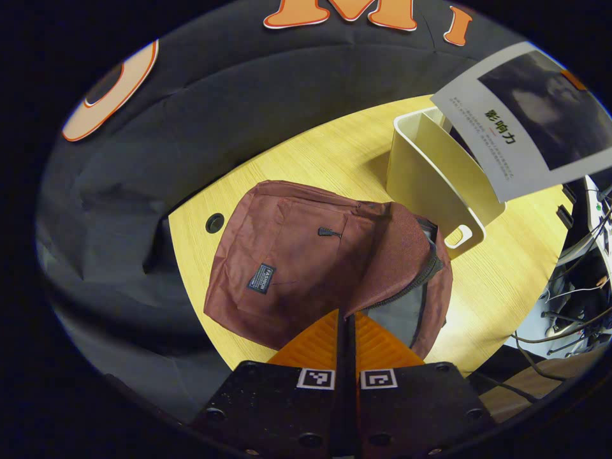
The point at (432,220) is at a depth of 30.9 cm.
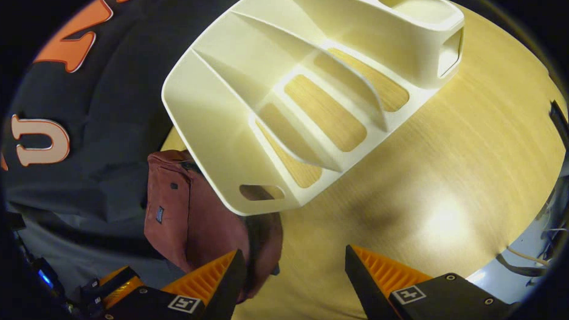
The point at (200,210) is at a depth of 29.5 cm.
